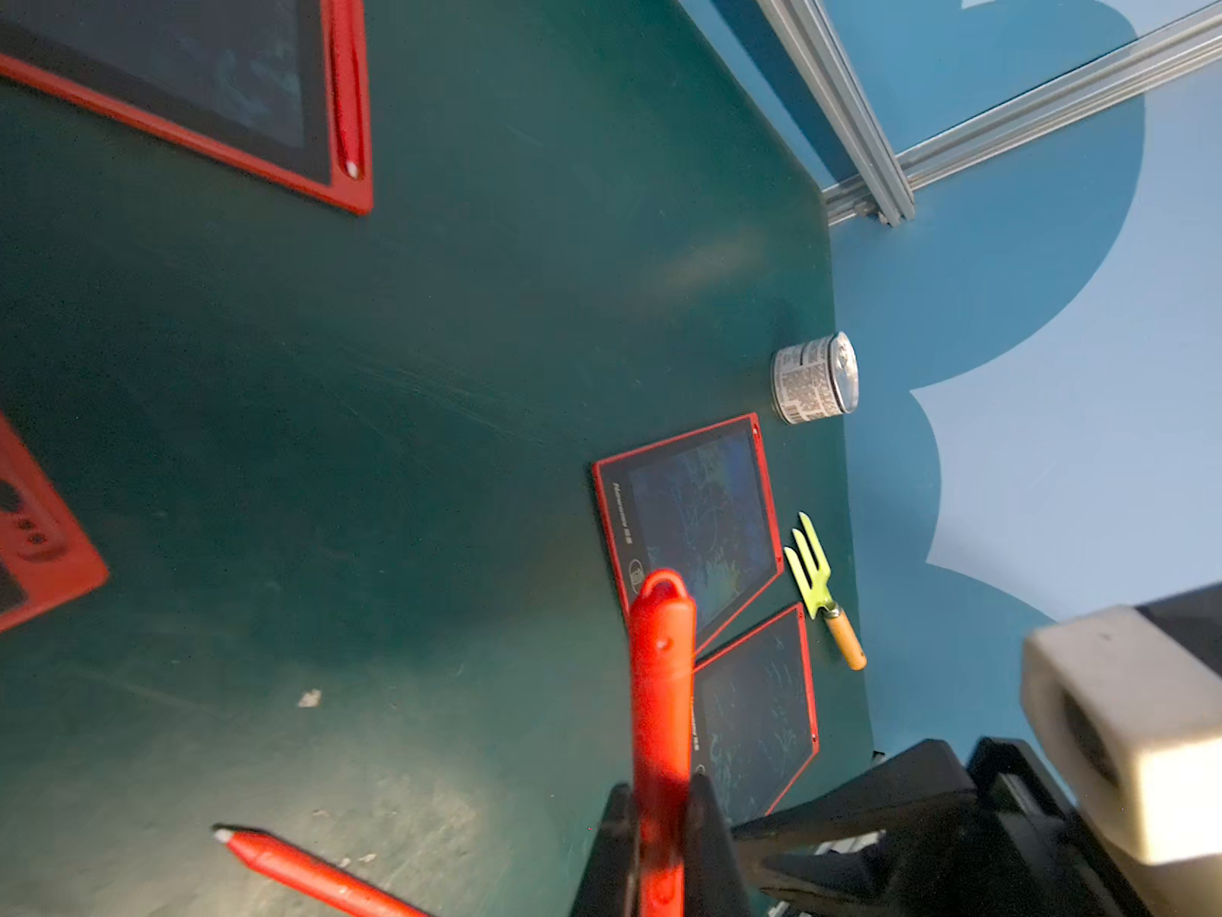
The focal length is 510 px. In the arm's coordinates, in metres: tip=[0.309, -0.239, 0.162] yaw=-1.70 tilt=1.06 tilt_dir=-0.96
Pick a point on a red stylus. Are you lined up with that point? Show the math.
Red stylus: at (661, 698)
Going straight down, the gripper lands at: (330, 696)
Error right in the picture ≈ -0.016 m, ignoring height (the point only appears right of the landing spot because of the viewpoint)
Error up in the picture ≈ 0.019 m
Picture right, in the arm's axes = (cos(yaw), sin(yaw)) = (cos(-1.70), sin(-1.70)) = (-0.129, -0.992)
Picture up, in the arm's axes = (-sin(yaw), cos(yaw)) = (0.992, -0.129)
Move = error right · picture right + error up · picture up = -0.016 · (-0.129, -0.992) + 0.019 · (0.992, -0.129) = (0.021, 0.013) m
Goal = tip + move = (0.309, -0.239) + (0.021, 0.013) = (0.330, -0.226) m
Length of the move = √(0.021² + 0.013²) = 0.025 m
Lined up (within 0.02 m)? 0.025 ≥ 0.02, so no
